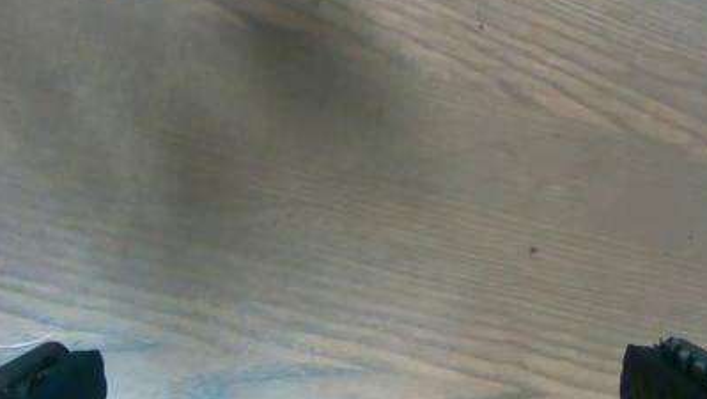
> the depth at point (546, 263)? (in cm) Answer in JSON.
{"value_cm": 36.6}
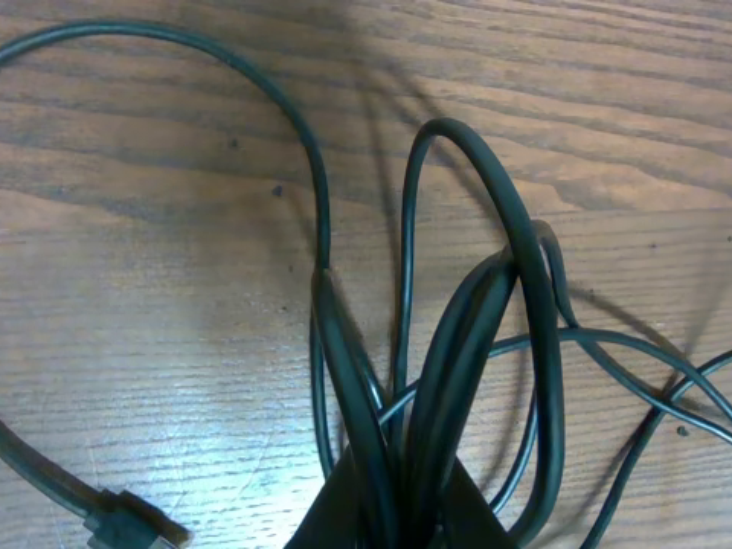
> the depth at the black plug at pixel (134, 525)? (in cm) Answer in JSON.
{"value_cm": 17.2}
